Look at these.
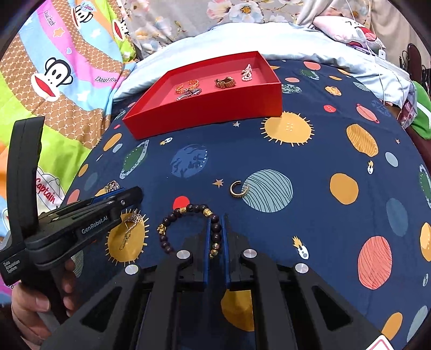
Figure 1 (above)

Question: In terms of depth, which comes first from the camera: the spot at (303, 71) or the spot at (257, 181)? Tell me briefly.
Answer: The spot at (257, 181) is in front.

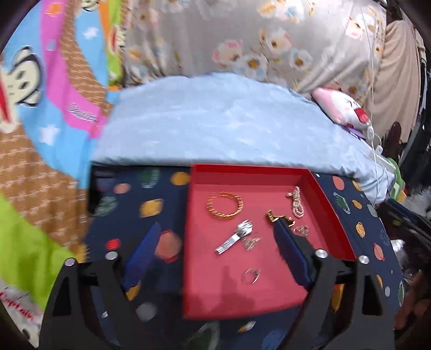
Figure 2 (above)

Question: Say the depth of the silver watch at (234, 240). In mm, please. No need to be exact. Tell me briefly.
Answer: 230mm from the camera.

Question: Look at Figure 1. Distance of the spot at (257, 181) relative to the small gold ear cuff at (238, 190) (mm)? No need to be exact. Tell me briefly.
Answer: Estimated: 21mm.

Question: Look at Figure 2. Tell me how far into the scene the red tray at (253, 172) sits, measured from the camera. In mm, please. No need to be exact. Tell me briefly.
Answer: The camera is 312mm from the red tray at (253, 172).

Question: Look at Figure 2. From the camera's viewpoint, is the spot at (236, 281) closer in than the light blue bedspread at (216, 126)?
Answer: yes

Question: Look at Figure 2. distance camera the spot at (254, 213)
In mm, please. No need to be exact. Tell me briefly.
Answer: Depth: 282mm.

